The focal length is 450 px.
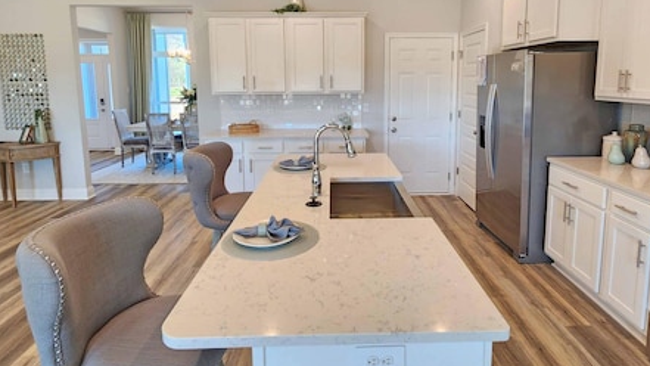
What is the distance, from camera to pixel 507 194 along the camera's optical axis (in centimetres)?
370

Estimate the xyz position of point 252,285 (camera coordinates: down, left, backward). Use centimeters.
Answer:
(29, 20, -130)

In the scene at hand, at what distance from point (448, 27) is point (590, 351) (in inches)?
156

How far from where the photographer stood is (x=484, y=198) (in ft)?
13.9

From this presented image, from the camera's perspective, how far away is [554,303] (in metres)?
2.97

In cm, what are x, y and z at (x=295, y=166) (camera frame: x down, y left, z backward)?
(-11, 19, -290)

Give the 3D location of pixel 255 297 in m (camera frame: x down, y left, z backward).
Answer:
(0.30, 0.18, -1.23)

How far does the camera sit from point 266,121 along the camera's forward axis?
5.54 m

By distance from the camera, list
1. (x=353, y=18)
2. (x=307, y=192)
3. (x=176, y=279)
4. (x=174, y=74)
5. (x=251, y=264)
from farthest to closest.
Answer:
1. (x=174, y=74)
2. (x=353, y=18)
3. (x=176, y=279)
4. (x=307, y=192)
5. (x=251, y=264)

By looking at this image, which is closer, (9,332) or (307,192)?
(307,192)

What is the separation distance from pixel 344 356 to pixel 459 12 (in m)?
5.05

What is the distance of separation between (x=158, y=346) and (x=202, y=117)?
14.3 ft

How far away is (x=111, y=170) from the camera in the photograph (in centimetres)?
760

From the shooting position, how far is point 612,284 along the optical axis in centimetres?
265

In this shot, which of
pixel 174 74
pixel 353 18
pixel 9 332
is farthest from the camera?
pixel 174 74

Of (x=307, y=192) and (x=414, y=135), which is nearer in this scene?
(x=307, y=192)

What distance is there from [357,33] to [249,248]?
3958mm

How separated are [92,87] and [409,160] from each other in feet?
23.3

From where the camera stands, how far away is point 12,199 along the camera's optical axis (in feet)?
18.3

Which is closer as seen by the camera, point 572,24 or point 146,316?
point 146,316

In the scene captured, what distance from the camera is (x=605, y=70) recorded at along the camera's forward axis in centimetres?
306

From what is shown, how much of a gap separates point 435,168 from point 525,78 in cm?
242

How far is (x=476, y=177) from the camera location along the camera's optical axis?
4.48 m
